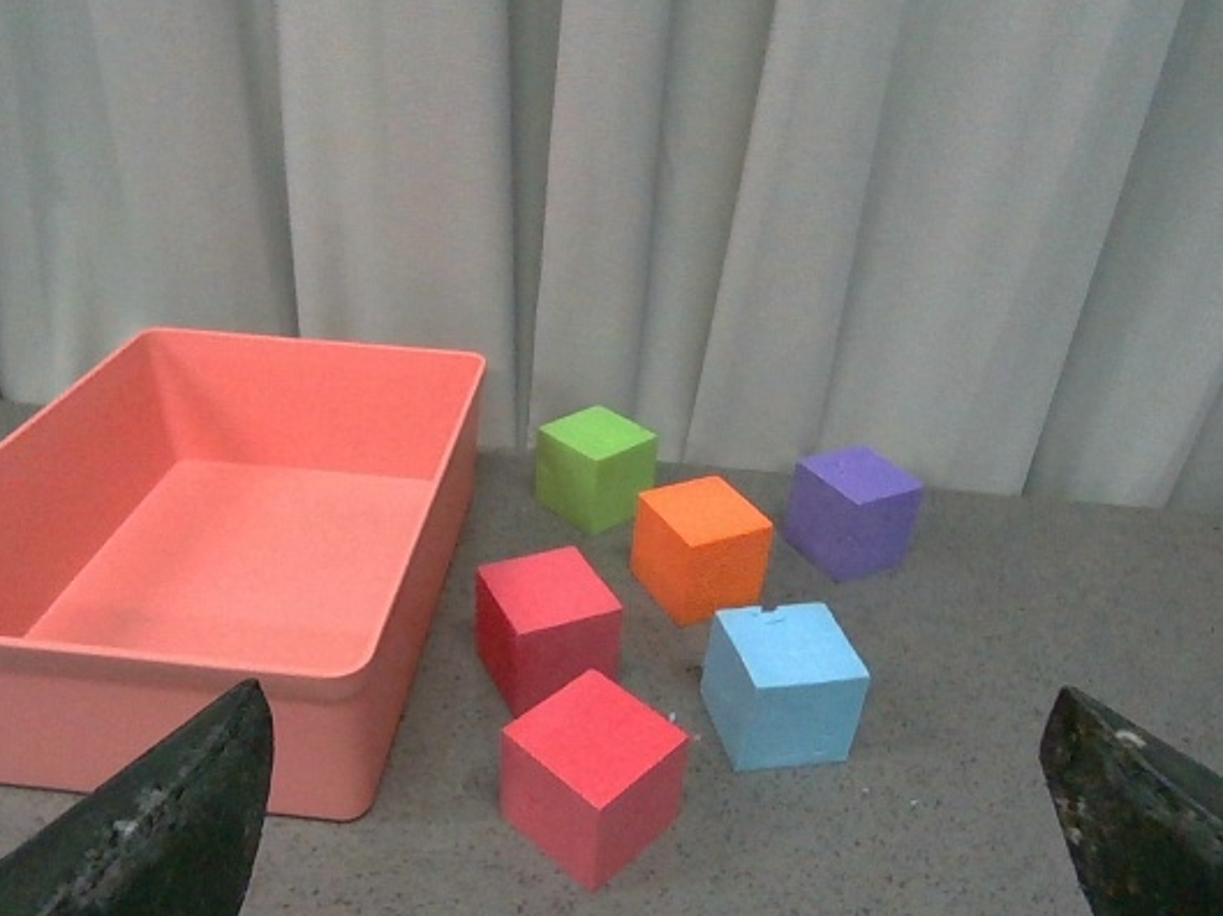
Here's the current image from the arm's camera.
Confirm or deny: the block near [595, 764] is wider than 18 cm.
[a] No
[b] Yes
[a] No
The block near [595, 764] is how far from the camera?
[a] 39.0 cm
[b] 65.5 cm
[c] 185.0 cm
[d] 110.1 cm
[a] 39.0 cm
